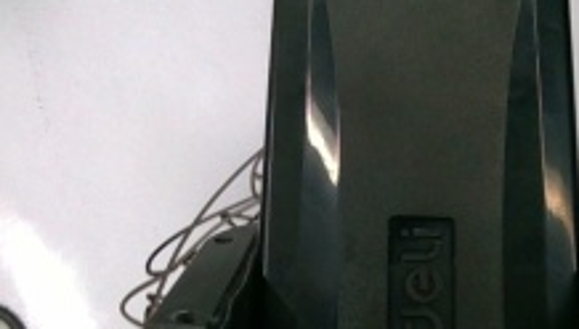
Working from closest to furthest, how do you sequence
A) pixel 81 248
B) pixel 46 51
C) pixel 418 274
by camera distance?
pixel 418 274 < pixel 81 248 < pixel 46 51

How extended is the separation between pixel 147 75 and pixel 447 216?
0.529ft

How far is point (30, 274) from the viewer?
0.187 meters

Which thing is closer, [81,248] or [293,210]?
[293,210]

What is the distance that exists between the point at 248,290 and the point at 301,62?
0.032 meters

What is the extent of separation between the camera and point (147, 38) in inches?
8.77

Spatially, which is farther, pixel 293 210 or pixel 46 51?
pixel 46 51

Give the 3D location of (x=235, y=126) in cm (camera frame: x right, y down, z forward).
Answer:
(-1.7, -1.2, 19.8)

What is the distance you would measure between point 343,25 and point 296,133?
0.056 feet

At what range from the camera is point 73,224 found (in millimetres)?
193

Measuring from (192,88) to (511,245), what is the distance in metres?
0.154

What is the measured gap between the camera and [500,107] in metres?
0.077

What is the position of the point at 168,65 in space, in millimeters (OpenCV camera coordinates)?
(-42, -35, 215)

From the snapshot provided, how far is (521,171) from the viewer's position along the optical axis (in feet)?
0.246

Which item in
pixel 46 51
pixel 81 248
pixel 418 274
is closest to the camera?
pixel 418 274

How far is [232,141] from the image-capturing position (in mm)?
195

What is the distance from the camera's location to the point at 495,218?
74mm

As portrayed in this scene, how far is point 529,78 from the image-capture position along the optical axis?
0.255ft

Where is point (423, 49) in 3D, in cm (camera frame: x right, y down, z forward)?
(1.9, -1.6, 8.0)

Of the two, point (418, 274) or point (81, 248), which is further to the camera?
point (81, 248)

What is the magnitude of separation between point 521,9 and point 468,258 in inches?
1.42

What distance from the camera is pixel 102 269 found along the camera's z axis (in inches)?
7.21

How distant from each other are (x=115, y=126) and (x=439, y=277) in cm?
15.8
